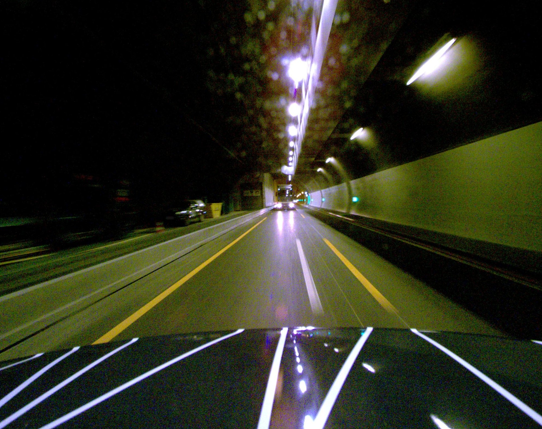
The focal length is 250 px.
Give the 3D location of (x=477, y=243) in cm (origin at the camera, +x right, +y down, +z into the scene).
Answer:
(624, 88, 723)

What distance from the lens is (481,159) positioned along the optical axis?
7.06m

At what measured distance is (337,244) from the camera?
29.2 ft

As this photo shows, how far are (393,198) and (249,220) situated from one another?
35.0 ft

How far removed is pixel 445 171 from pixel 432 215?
1.89 m

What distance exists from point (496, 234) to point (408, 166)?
546cm

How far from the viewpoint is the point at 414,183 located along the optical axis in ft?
36.8

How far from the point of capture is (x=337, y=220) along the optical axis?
18238 mm

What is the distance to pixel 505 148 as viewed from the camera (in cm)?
618

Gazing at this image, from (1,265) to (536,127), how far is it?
14122 mm

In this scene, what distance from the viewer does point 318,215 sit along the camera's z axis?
24121 millimetres

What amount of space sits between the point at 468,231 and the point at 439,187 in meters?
2.36

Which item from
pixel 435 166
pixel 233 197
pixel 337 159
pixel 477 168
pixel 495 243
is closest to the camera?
pixel 495 243

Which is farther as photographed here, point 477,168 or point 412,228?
point 412,228

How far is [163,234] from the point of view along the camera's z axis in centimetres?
1382

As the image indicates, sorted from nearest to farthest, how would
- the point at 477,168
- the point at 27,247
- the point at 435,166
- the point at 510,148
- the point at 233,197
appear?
the point at 510,148 < the point at 477,168 < the point at 27,247 < the point at 435,166 < the point at 233,197

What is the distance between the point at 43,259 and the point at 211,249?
5358 millimetres

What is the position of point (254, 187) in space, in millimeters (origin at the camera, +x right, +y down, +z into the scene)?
(-2889, -4901, 45228)

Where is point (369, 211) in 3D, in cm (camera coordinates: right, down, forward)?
(709, -24, 1751)

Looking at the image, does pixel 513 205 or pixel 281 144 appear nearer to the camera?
pixel 513 205

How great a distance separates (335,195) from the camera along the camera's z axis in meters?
31.3

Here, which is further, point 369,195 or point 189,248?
point 369,195

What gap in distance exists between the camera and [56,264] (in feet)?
26.0
